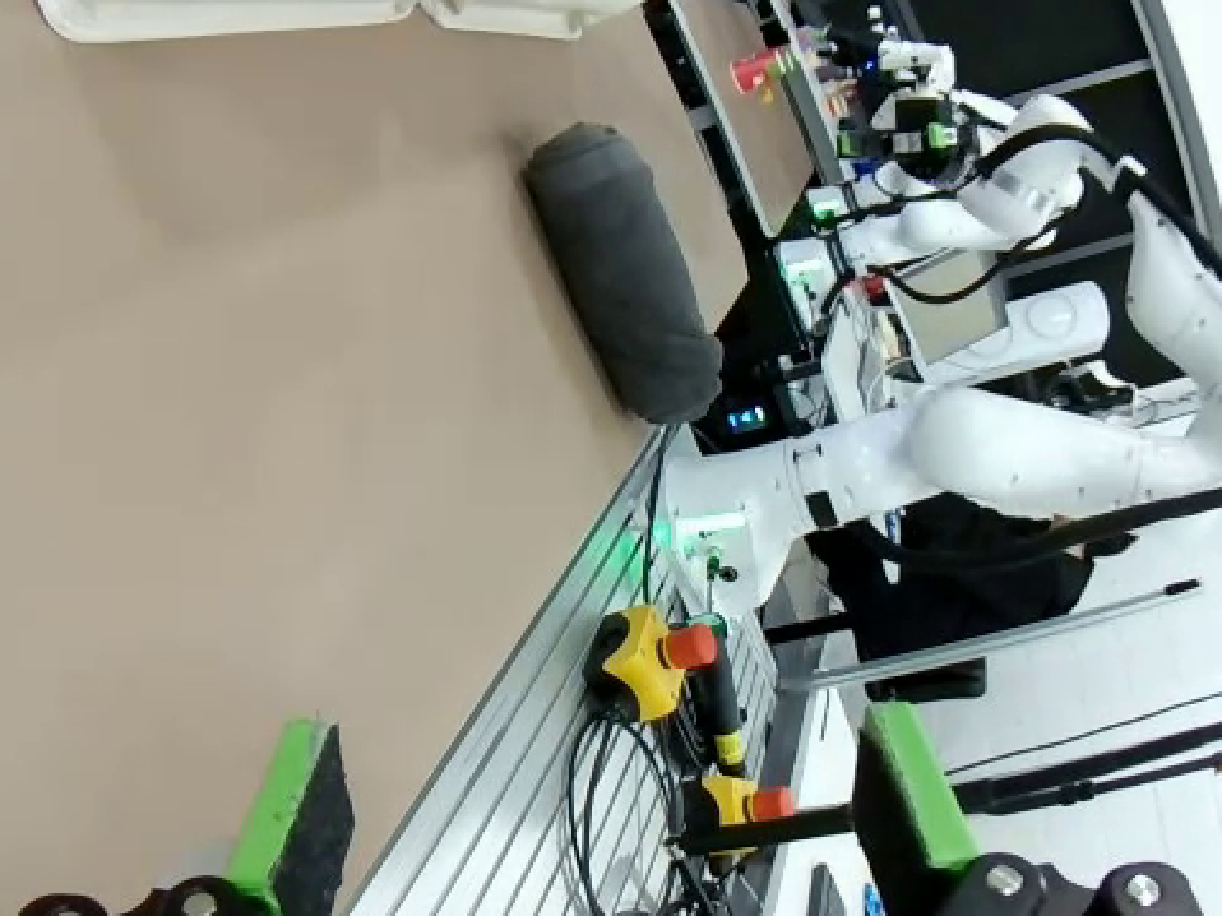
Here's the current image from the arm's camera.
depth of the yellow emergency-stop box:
80 cm
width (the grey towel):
8 cm
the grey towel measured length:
21 cm
